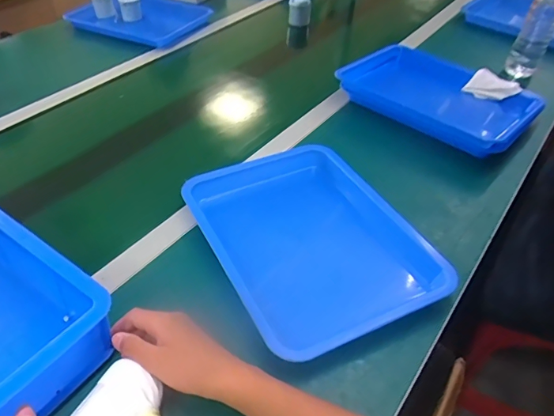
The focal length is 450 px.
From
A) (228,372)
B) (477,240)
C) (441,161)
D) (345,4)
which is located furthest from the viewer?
(345,4)

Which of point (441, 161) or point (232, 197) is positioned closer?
point (232, 197)

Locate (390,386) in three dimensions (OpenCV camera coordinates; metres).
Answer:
(0.124, 0.196, 0.506)

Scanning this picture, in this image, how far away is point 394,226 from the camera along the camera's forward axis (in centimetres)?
63.9

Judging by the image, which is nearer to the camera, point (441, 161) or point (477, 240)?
point (477, 240)

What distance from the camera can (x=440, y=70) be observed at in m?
0.955

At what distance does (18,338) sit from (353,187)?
497 millimetres

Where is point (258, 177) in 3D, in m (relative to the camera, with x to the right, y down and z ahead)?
(-0.030, -0.049, 0.722)

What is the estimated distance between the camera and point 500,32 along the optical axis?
1185 mm

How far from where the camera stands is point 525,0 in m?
1.532

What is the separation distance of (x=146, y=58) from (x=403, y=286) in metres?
0.846

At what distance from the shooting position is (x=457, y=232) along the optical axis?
0.674 meters

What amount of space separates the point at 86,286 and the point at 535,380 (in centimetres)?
128.0

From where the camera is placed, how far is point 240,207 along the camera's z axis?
0.698 meters

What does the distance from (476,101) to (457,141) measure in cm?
20.5

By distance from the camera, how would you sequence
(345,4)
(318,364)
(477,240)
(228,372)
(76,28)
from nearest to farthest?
(228,372), (318,364), (477,240), (76,28), (345,4)

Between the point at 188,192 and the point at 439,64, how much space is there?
24.12 inches

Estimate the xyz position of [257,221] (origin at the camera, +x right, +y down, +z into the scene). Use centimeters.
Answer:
(-3.1, 2.1, 69.0)

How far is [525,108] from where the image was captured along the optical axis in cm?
91.5

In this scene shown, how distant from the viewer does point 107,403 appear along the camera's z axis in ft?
1.339

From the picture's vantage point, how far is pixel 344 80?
88.4 centimetres

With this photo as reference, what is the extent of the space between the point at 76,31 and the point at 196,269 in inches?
36.20

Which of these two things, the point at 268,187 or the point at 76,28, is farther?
the point at 76,28
